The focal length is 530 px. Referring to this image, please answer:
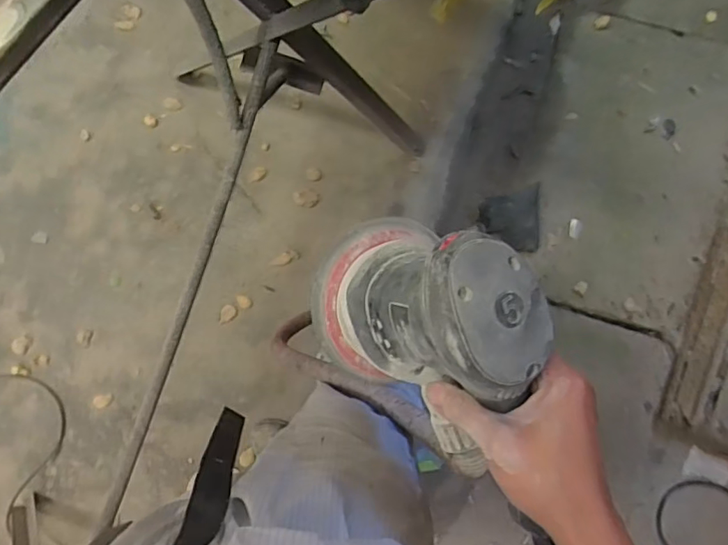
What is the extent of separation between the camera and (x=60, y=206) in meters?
1.266

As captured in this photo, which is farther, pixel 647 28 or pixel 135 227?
pixel 647 28

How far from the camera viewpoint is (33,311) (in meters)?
1.259

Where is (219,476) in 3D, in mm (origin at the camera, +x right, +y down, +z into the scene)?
(-129, 182, 470)

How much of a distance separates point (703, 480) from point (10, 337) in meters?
1.760

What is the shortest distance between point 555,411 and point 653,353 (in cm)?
122.9

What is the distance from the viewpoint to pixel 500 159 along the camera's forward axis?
142.9 cm

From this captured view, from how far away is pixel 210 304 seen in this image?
1.292m

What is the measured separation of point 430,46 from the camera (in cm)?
138.4

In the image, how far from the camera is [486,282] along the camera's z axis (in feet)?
0.999

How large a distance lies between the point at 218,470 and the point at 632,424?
3.993 feet

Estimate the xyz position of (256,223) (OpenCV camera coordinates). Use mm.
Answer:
(-267, -123, 1313)

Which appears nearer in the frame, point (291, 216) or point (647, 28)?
point (291, 216)

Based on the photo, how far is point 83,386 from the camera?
4.130 ft

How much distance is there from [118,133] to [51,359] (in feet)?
1.875

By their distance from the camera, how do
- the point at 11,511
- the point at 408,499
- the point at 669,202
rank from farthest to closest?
1. the point at 669,202
2. the point at 11,511
3. the point at 408,499

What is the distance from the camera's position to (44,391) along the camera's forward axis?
4.107 ft

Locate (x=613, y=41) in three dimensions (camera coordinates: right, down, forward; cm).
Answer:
(68.3, -63.4, 144.5)

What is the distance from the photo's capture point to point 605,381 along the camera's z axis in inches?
53.23

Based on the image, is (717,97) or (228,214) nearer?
(228,214)

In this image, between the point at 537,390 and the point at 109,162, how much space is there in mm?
1255

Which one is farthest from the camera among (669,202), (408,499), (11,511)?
(669,202)

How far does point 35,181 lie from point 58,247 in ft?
0.550
